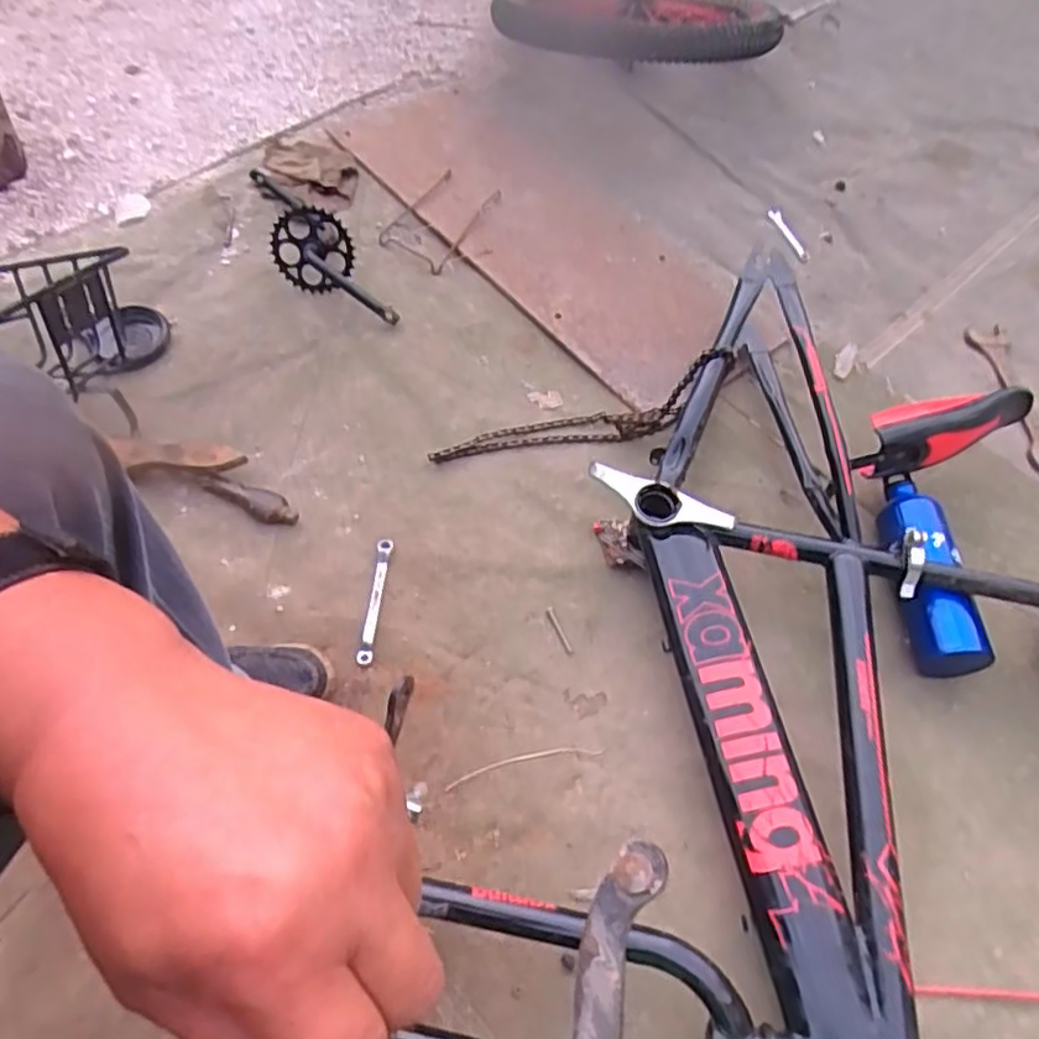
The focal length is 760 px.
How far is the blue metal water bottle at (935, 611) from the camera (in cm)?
80.7
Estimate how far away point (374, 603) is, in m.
0.796
